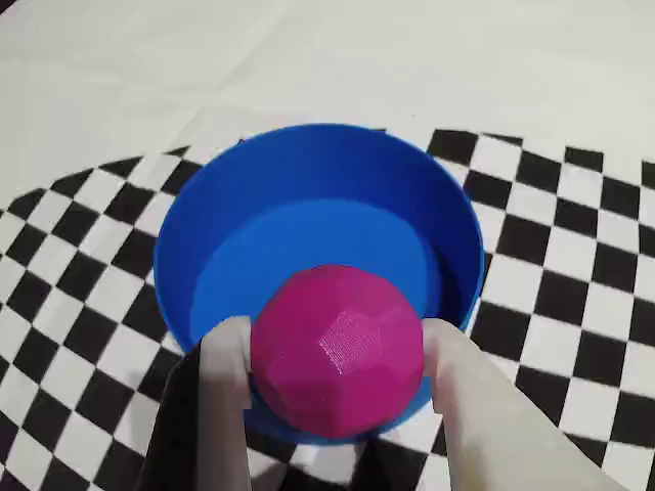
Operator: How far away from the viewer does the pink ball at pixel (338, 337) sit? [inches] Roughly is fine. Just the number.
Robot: 4
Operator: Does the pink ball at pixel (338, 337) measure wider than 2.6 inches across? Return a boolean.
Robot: False
